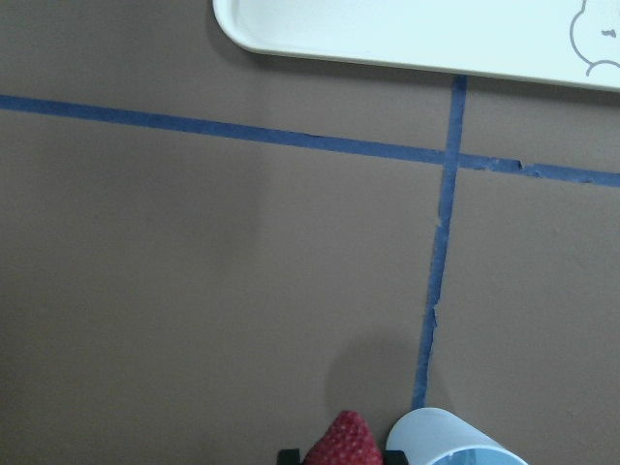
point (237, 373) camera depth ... 31 centimeters.
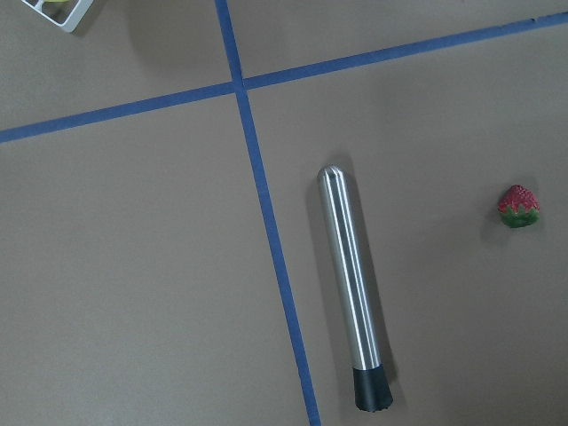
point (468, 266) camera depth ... 37 centimeters.
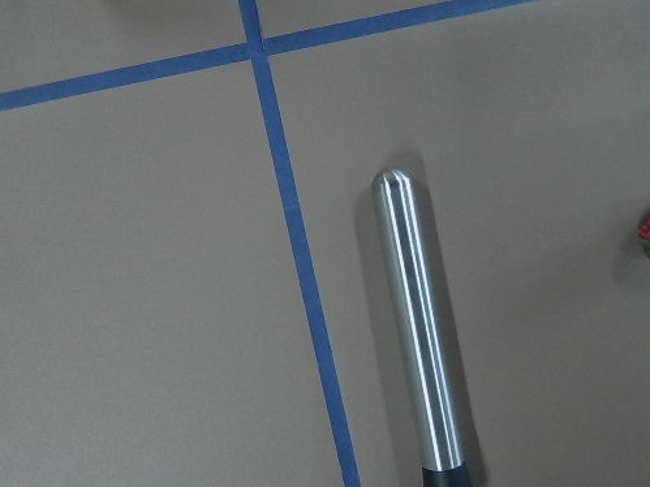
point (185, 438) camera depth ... 36 centimeters.
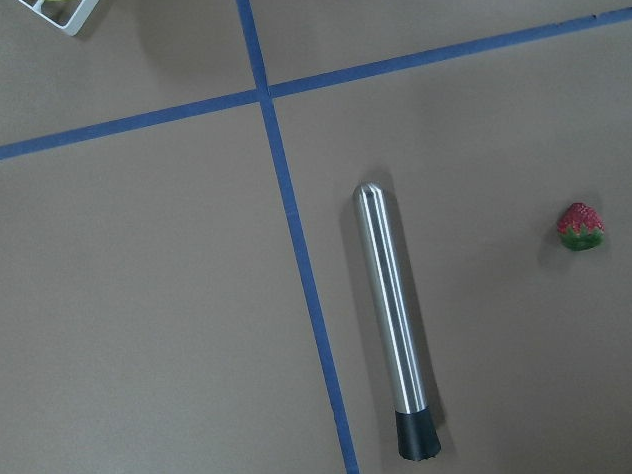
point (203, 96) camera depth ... 35 centimeters.
